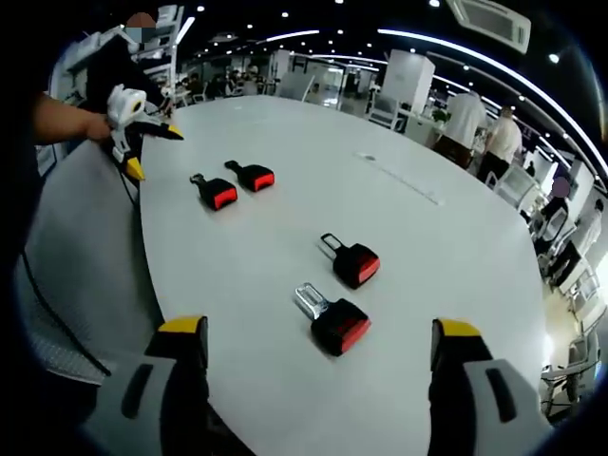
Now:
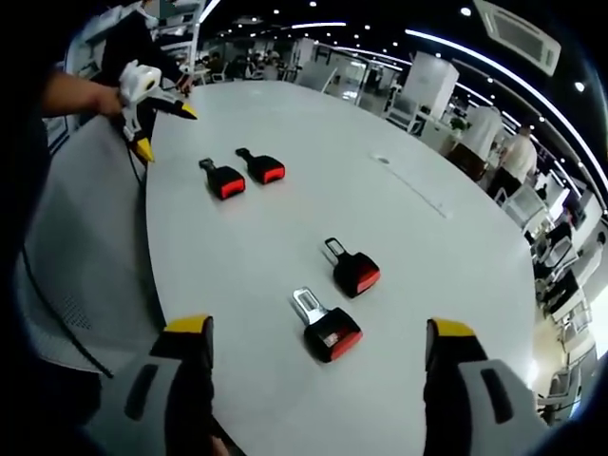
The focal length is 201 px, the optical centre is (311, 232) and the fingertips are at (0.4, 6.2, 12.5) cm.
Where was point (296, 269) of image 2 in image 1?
[295, 267]
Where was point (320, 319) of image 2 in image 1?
[325, 312]
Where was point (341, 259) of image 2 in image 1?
[339, 253]
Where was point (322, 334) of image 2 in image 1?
[329, 327]
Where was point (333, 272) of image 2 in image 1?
[333, 265]
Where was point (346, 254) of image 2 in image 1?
[343, 247]
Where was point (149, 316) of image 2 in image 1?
[151, 324]
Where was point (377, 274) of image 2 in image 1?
[377, 262]
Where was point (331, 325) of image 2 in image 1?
[337, 317]
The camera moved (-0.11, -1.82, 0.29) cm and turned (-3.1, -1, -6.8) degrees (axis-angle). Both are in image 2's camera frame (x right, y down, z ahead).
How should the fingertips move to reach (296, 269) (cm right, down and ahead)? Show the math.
In image 1: (295, 267)
Lens distortion: small
Without the rotation = (295, 267) rotated by (3.1, 1, 6.8) degrees = (295, 254)
Disparity in y = 254 − 269 = -15 px
Pixels from centre = 254 − 232 = 22 px
Depth = (focal length × move down − pixels from centre × move ahead) ÷ disparity = (201 × (-1.82) − 22 × 0.29) ÷ (-15) = (-365.82 − 6.38) ÷ (-15) = -372.2 ÷ (-15) = 24.8 cm
Right of the camera = (x − centre x) × depth ÷ focal length = (296 − 311) × 24.8 ÷ 201 = -1.9 cm
Down from the camera = (y − centre y) × depth ÷ focal length = (269 − 232) × 24.8 ÷ 201 = 4.6 cm
From the fingertips = (right, down, depth) − fingertips = (-1.9, 4.6, 24.8) − (0.4, 6.2, 12.5) = (-2.3, -1.6, 12.3) cm
Is that point where the fingertips would close? no
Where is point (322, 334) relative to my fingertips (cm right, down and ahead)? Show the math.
In image 1: (329, 327)
Lens distortion: too large to triangulate
Depth by eye ≈ 17.6 cm
Right of the camera ≈ 1.1 cm
Down from the camera ≈ 9.9 cm
From the fingertips = (right, down, depth) − fingertips = (1.1, 9.9, 17.6) − (0.4, 6.2, 12.5) = (0.7, 3.7, 5.1) cm
Is that point where the fingertips would close? no
